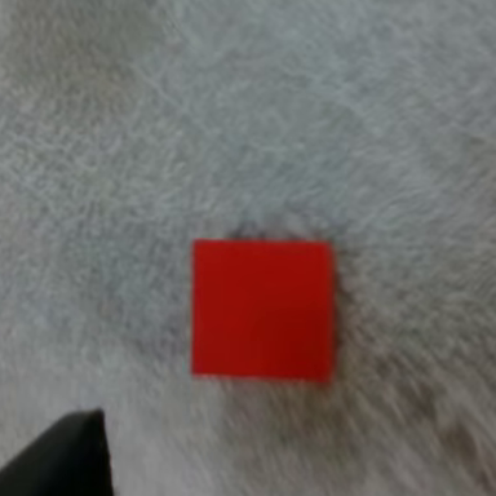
**How wide do my fingers need to spread to hold the red cube? Report lengths in mm. A rough figure will do. Digits only.**
41

**Tell me the distance between the camera and the red cube. Report lengths in mm. A rough figure will do. Digits only.**
226

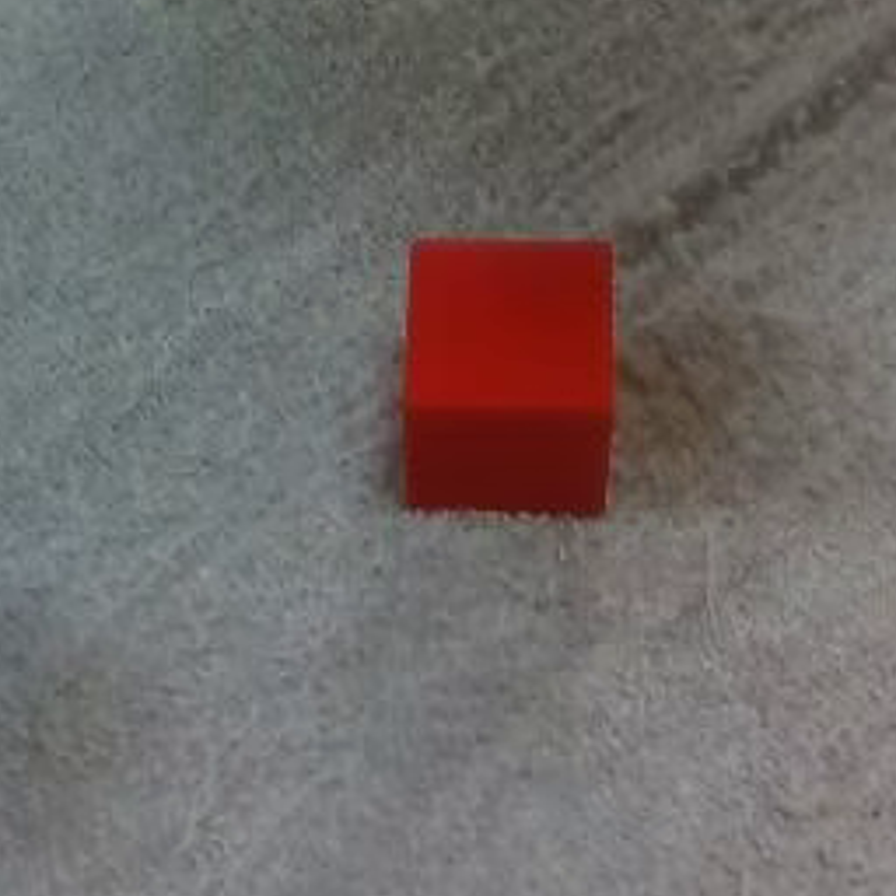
**Tell me the distance between the camera and the red cube. Report lengths in mm. A rough figure will do. Digits only.**
294

